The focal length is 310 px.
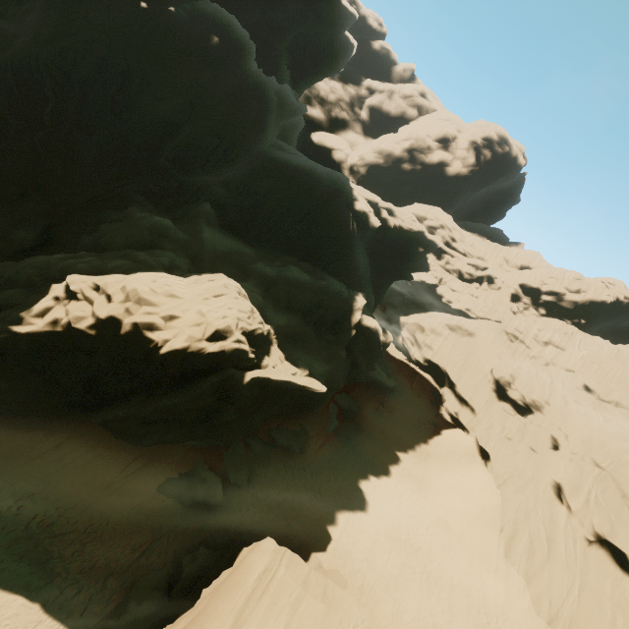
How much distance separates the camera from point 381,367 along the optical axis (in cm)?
4603

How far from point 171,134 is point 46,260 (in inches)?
533

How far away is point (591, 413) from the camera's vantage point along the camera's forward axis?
31.9m

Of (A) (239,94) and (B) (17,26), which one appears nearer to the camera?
(B) (17,26)

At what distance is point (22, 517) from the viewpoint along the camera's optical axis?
14.0m

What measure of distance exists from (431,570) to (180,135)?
3554cm

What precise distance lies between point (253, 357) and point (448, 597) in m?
19.0

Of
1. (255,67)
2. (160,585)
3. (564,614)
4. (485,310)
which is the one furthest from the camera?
(485,310)

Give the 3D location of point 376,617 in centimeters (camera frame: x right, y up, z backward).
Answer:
(329, -1600, -1659)

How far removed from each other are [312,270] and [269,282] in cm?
644

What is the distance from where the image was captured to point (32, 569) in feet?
42.3

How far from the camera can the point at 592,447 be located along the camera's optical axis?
28375mm

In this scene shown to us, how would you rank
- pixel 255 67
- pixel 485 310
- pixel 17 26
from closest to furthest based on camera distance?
pixel 17 26, pixel 255 67, pixel 485 310

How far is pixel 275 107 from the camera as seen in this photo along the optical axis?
2731 centimetres

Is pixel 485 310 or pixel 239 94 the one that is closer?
pixel 239 94

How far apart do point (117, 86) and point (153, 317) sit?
16545 millimetres

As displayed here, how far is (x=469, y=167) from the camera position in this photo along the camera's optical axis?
76.9 metres

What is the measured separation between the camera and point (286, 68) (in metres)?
42.8

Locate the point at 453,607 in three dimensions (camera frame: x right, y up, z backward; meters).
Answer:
(8.23, -17.36, -18.61)

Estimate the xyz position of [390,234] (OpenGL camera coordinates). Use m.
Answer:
(9.55, 10.04, -39.44)

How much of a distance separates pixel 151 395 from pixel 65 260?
320 inches

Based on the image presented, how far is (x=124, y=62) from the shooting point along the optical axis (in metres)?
19.4
